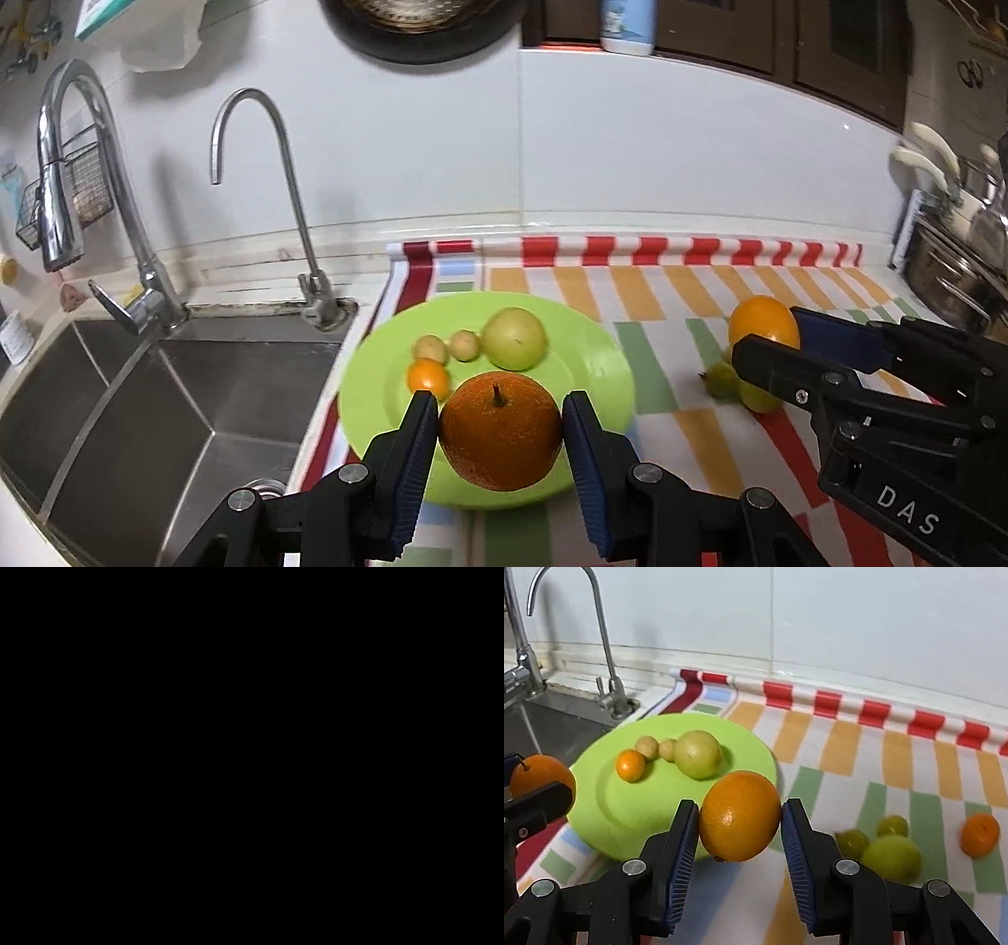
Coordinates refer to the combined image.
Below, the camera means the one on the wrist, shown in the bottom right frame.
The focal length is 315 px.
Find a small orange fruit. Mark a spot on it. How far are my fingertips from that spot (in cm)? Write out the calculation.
Where the fingertips would meet: pixel (742, 809), depth ≈ 12.9 cm
Small orange fruit: pixel (631, 766), depth ≈ 30.8 cm
Forward = object depth - fingertip depth = 30.8 - 12.9 = 17.9 cm
Right of the fingertips ≈ -11.2 cm
Down from the fingertips ≈ 0.7 cm
Distance = √(forward² + right² + down²) = √(17.9² + (-11.2)² + 0.7²) = 21.1 cm
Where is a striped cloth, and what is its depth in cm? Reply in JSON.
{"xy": [913, 760], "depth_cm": 33.8}
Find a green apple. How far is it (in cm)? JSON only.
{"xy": [892, 857], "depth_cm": 19.1}
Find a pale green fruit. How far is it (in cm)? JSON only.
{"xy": [698, 761], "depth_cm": 30.1}
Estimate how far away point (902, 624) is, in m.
0.34
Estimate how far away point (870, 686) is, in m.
0.40
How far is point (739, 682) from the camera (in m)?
0.45
